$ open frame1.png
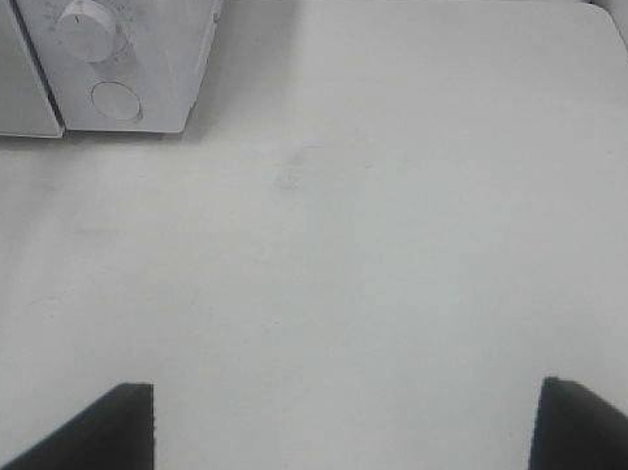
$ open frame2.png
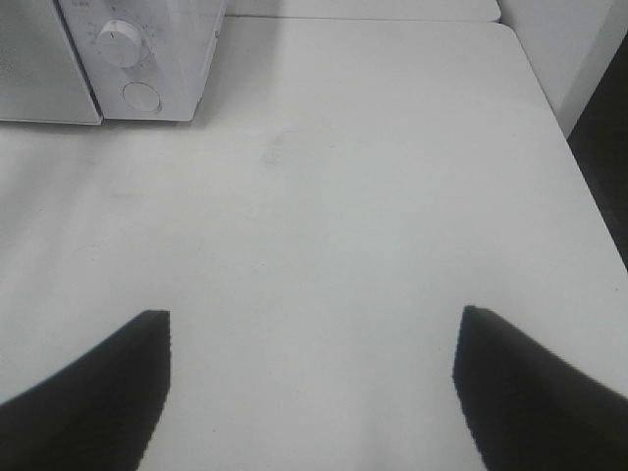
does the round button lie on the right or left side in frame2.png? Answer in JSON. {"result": "left"}
